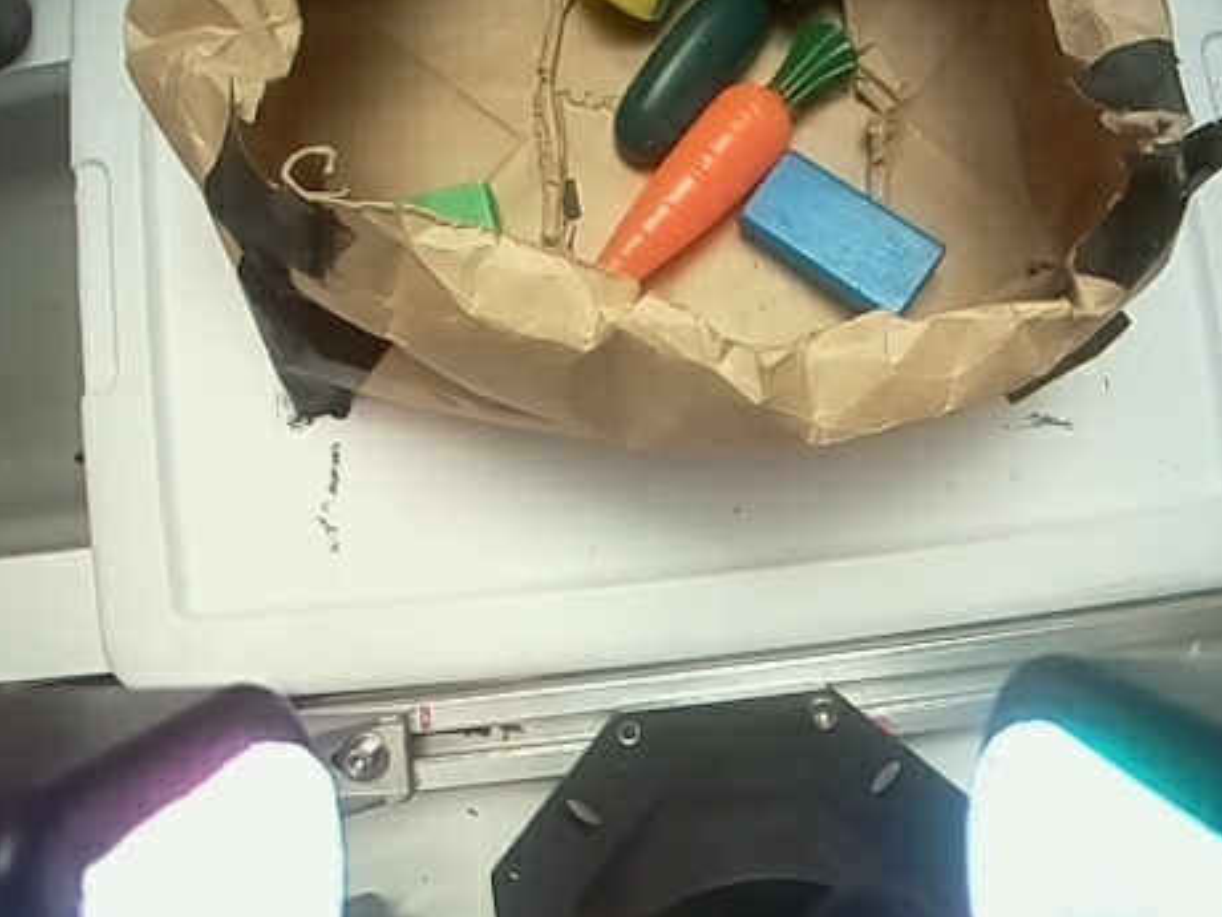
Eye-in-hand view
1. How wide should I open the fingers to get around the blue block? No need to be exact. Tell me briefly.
Just about 32 mm.
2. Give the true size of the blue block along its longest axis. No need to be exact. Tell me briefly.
Probably 61 mm.
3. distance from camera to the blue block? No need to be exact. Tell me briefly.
Depth: 282 mm.
